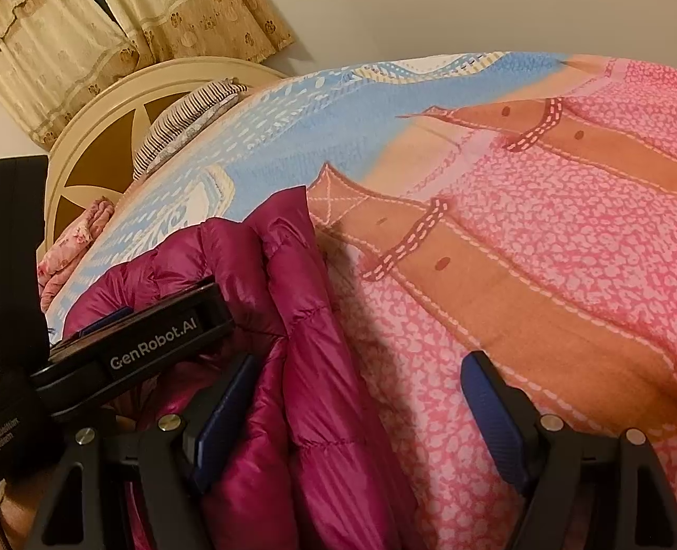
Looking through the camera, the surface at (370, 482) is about 7.7 cm away.
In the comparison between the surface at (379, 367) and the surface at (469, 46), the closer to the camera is the surface at (379, 367).
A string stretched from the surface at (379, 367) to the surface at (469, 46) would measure 137.6 cm.
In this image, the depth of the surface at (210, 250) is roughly 15.0 cm.
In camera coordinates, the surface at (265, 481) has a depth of 7.3 cm.
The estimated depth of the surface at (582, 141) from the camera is 13.2 cm.
